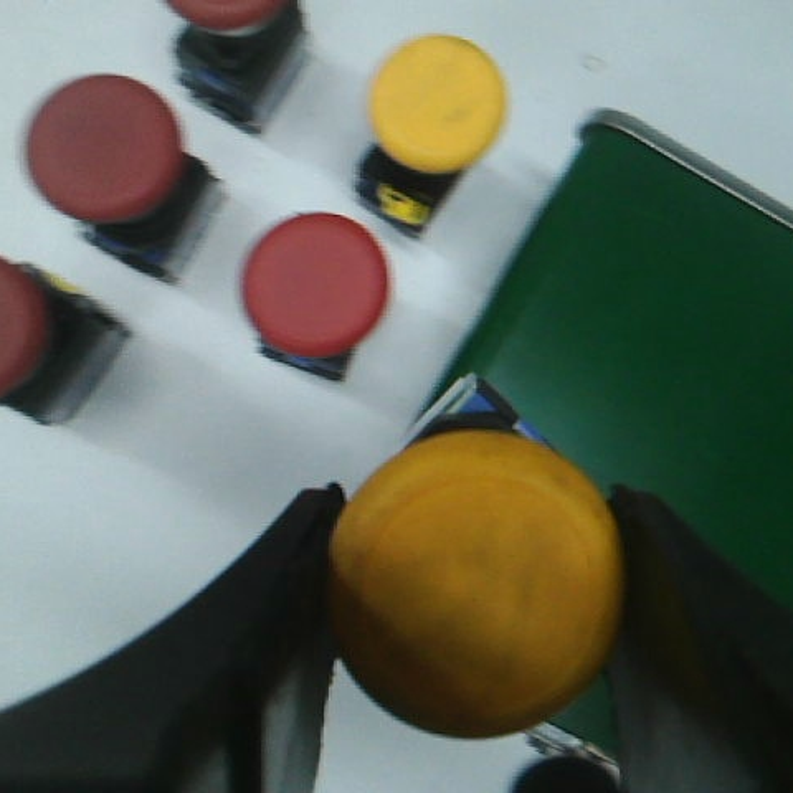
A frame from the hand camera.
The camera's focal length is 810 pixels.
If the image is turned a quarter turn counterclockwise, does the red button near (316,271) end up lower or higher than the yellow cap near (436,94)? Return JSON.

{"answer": "lower"}

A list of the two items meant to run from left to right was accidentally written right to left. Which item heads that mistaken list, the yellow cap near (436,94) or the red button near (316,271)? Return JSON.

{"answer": "the yellow cap"}

